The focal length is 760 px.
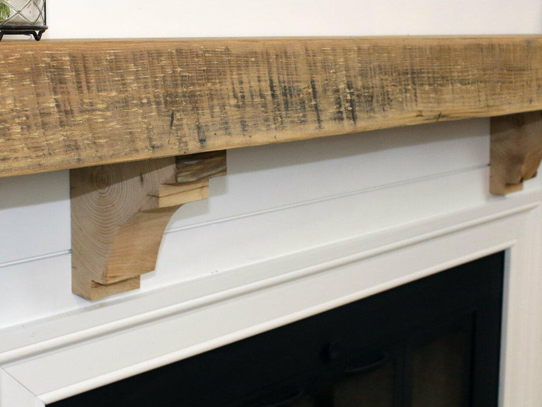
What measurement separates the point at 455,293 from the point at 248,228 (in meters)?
0.57

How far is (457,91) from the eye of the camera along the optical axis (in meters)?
0.89

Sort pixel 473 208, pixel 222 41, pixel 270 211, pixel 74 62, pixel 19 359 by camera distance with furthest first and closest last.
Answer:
pixel 473 208 → pixel 270 211 → pixel 19 359 → pixel 222 41 → pixel 74 62

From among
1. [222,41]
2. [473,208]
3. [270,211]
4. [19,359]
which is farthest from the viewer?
[473,208]

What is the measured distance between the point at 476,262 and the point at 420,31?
1.59 ft

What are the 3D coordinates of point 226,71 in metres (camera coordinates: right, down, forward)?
(-0.04, -0.12, 0.67)

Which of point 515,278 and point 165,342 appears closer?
point 165,342

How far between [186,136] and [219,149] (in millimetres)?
41

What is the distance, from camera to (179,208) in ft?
3.04

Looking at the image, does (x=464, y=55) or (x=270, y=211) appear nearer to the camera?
(x=464, y=55)

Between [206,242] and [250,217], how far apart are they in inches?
3.1

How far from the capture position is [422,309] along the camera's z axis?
1.38m

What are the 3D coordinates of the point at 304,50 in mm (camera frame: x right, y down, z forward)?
(32, -147, 724)

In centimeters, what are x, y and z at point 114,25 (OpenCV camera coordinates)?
(-18, -21, 87)

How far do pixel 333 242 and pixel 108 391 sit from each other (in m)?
0.41

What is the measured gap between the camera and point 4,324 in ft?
2.72

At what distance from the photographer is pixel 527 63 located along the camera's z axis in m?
0.98

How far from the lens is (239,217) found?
3.39ft

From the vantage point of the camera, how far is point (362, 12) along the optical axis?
3.74ft

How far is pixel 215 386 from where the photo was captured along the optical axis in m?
1.08

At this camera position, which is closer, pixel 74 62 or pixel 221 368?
pixel 74 62

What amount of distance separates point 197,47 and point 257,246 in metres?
0.46

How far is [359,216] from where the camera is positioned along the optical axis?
1.20 metres
